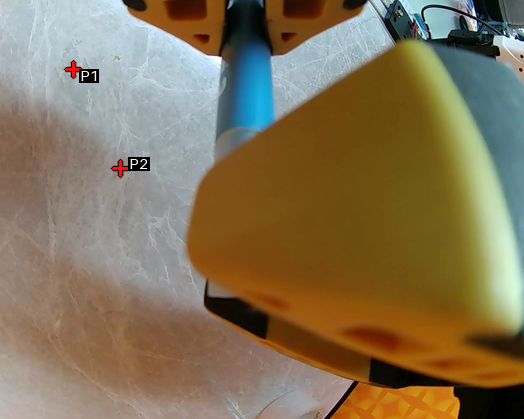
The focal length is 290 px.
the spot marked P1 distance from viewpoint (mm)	137
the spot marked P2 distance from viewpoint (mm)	172
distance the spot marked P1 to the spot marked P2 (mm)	75
